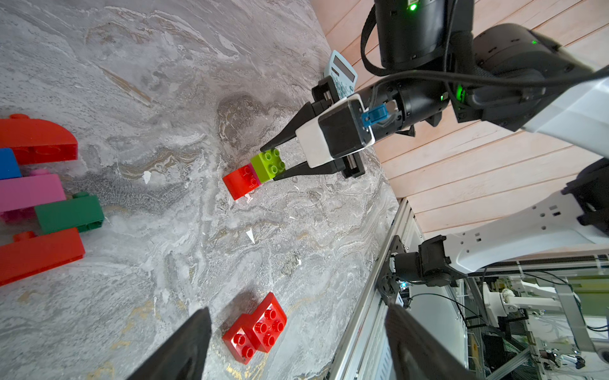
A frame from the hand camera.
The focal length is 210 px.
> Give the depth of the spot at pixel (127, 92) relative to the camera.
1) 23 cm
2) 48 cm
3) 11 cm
1
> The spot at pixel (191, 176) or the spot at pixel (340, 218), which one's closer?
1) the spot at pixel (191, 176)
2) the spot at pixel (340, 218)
1
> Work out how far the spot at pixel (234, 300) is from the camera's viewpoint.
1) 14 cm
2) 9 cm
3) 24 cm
3
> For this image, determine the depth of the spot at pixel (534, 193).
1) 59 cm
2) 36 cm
1
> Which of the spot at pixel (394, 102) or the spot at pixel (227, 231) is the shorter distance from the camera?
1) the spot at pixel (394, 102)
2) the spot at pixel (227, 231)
1
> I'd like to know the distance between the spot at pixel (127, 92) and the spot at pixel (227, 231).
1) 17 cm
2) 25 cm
1
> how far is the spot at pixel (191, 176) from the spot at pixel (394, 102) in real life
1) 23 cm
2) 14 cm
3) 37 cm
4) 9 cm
1
